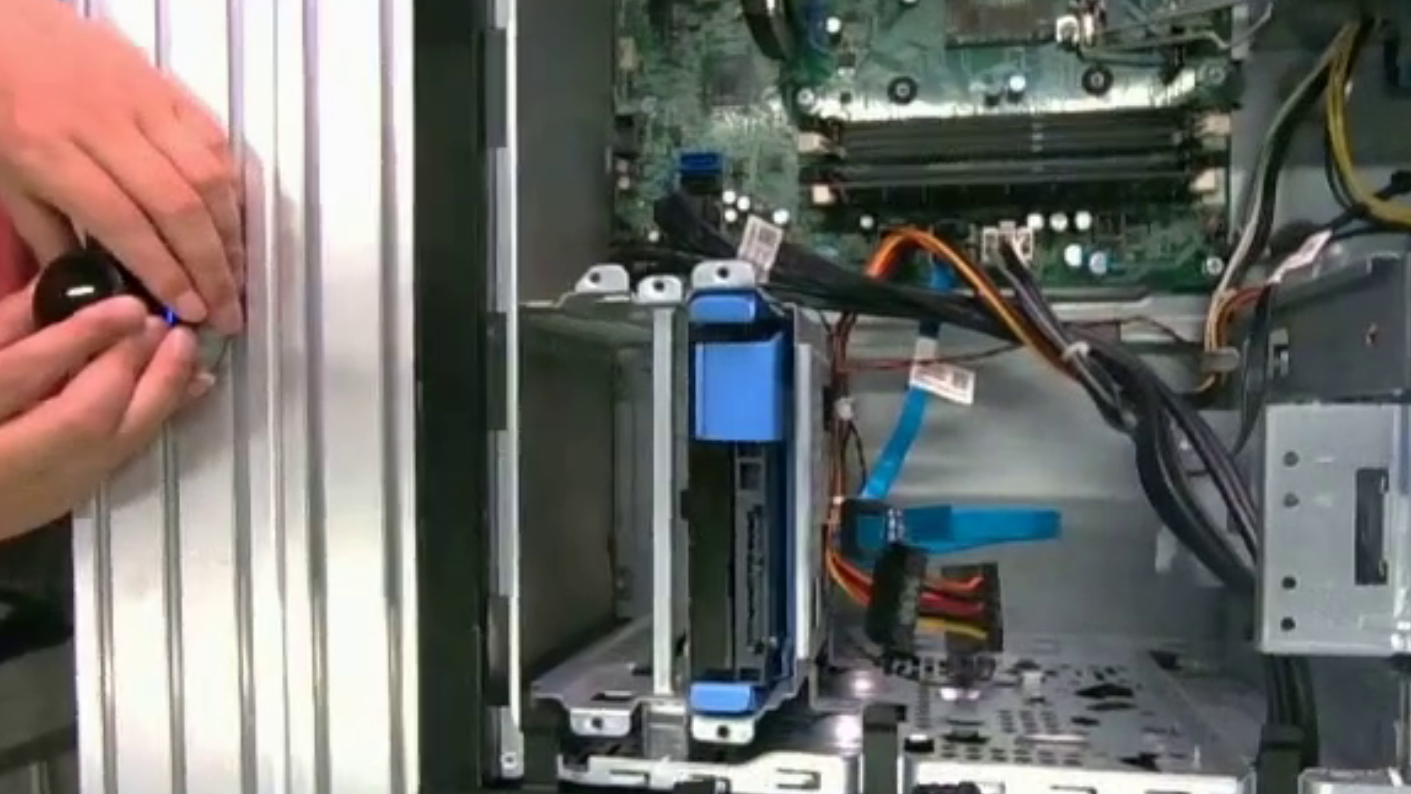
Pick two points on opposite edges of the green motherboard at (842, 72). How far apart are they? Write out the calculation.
Physical size ~ 24.6 cm
Endpoints: (618, 72), (1235, 72)
Size in the image = 1235 - 618 = 617 px
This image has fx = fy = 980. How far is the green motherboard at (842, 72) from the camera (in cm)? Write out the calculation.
Distance from the camera = focal length * physical size / size in the image = 980 * 24.6 / 617 = 39.1 cm
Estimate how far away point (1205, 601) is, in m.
0.39
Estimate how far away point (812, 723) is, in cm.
28.8
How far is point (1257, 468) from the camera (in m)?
0.24
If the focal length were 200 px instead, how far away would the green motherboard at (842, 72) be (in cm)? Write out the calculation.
Distance from the camera = focal length * physical size / size in the image = 200 * 24.6 / 617 = 8.0 cm
